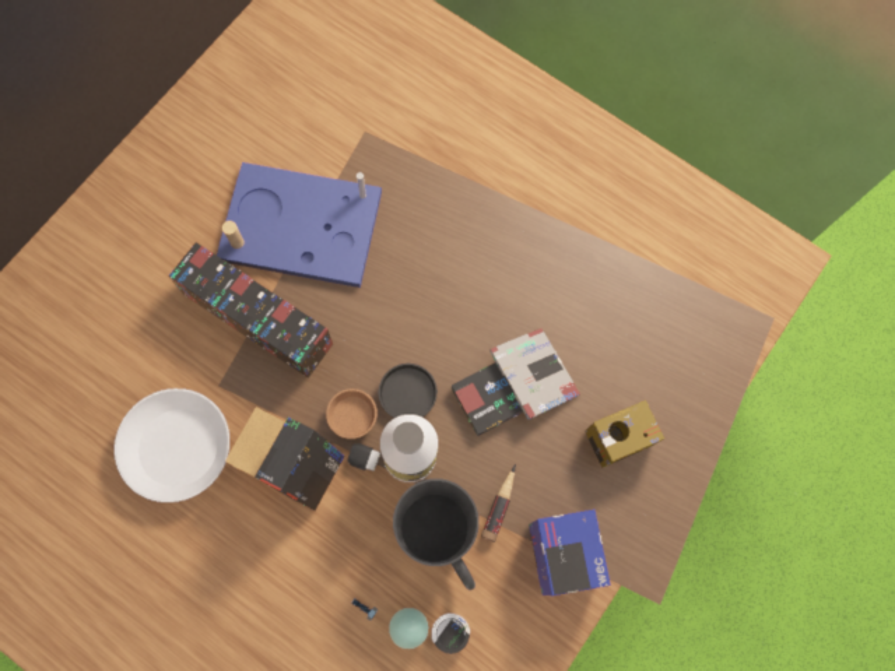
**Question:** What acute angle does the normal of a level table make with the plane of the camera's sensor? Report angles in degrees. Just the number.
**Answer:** 74

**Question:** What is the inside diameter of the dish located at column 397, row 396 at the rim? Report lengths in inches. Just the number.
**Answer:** 2.4

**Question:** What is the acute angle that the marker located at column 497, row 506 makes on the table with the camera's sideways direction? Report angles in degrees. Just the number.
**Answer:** 69

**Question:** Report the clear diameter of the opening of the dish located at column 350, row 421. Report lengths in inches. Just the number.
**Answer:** 2.0

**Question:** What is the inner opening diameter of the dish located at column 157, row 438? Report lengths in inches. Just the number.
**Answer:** 4.6

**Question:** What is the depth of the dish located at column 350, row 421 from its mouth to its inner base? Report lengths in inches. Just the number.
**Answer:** 0.6

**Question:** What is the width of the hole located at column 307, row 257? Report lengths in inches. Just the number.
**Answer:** 0.6

